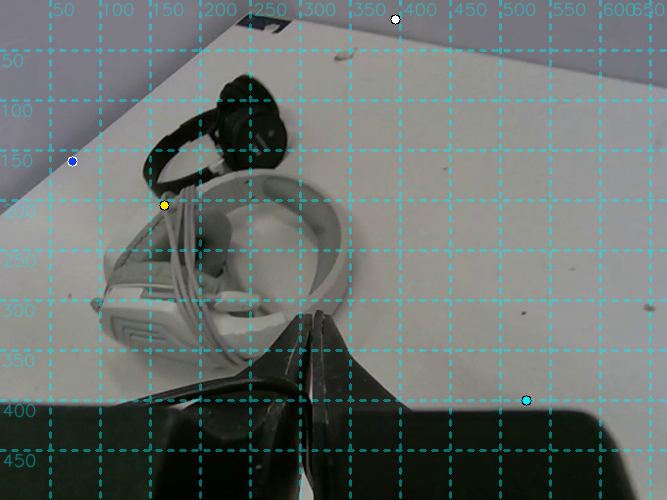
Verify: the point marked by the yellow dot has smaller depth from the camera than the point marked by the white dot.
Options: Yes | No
Yes
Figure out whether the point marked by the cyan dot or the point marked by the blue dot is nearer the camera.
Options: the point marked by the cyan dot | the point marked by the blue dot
the point marked by the cyan dot
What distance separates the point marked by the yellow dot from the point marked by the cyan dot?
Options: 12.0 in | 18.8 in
12.0 in
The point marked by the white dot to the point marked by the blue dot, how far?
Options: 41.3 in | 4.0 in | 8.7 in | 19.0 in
19.0 in
